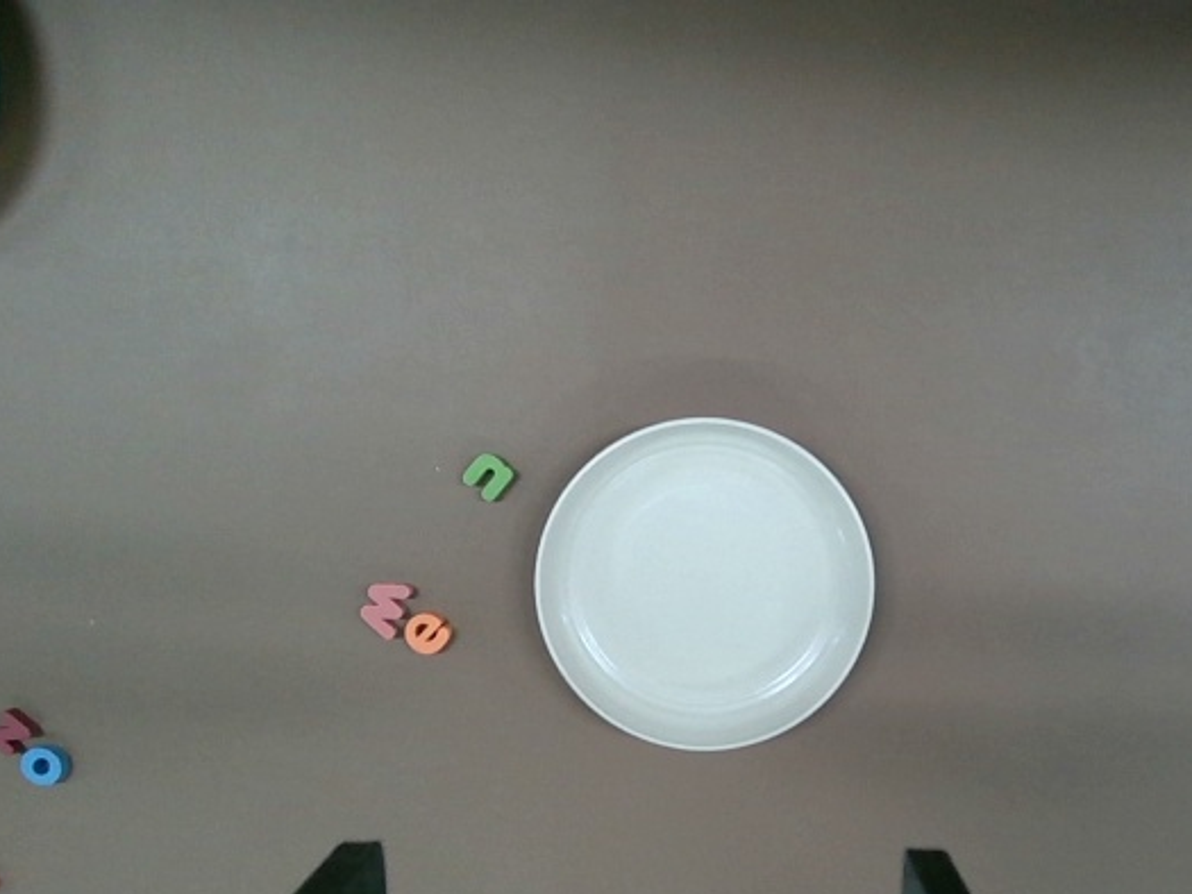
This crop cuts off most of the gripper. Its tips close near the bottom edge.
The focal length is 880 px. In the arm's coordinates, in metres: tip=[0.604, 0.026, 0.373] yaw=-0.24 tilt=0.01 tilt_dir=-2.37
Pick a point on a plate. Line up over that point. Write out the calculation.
Plate: at (707, 572)
Going straight down, the gripper lands at: (689, 570)
Error right in the picture ≈ 0.012 m
Error up in the picture ≈ -0.001 m
Picture right, in the arm's axes = (cos(yaw), sin(yaw)) = (cos(-0.24), sin(-0.24)) = (0.971, -0.238)
Picture up, in the arm's axes = (-sin(yaw), cos(yaw)) = (0.238, 0.971)
Move = error right × picture right + error up × picture up = 0.012 × (0.971, -0.238) + (-0.001) × (0.238, 0.971) = (0.011, -0.004) m
New position = tip + move = (0.604, 0.026) + (0.011, -0.004) = (0.615, 0.022) m
Distance to move = √(0.011² + (-0.004)²) = 0.012 m
Lined up before moving (within 0.02 m)? 0.012 < 0.02, so yes
